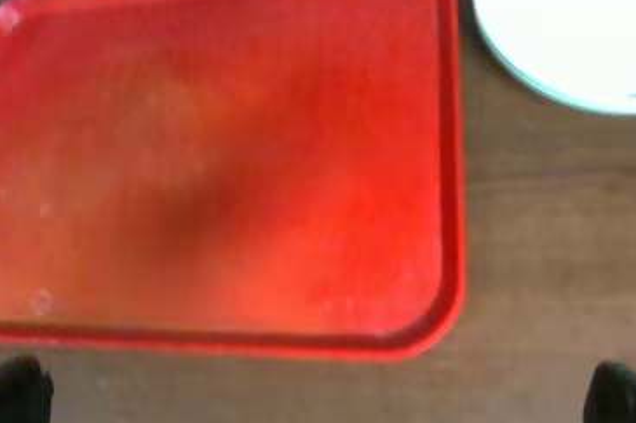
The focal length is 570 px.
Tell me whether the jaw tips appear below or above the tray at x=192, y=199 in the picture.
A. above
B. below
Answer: B
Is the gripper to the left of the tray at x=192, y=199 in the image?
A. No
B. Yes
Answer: A
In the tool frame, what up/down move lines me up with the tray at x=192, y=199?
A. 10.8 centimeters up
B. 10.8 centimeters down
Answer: B
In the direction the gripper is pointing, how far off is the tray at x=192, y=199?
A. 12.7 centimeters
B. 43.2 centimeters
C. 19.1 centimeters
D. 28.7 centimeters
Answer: D
